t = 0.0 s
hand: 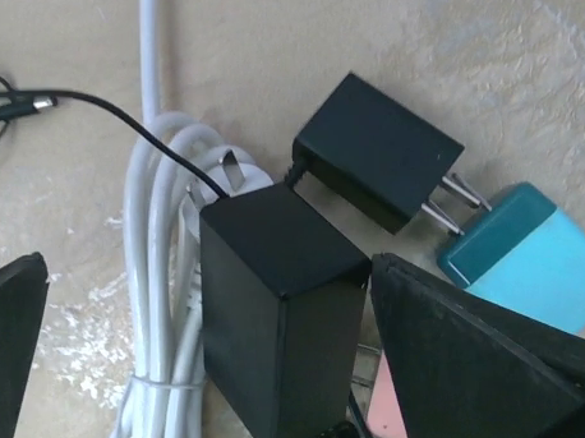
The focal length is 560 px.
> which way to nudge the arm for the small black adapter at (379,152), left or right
Right.
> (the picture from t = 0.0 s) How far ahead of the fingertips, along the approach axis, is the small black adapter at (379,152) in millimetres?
54 millimetres.
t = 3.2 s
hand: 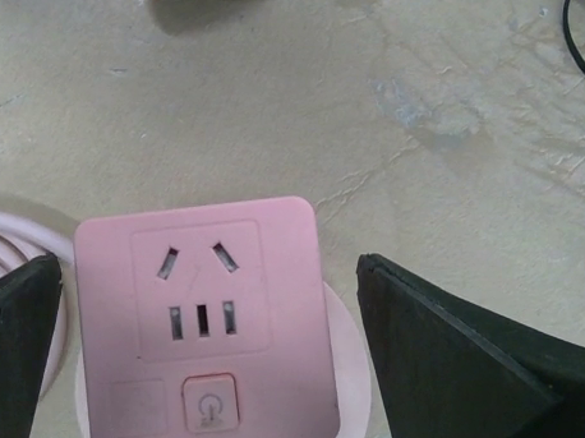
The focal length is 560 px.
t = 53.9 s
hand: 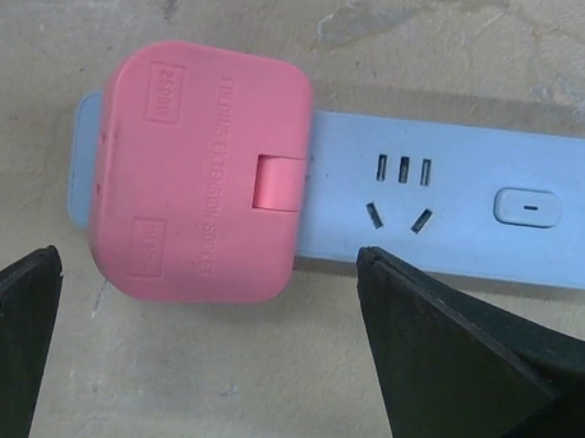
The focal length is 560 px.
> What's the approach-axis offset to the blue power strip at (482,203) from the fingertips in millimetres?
20 millimetres.
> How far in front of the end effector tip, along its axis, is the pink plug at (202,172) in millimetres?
12 millimetres.
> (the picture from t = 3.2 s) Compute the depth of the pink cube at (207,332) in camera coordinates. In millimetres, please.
130 millimetres.
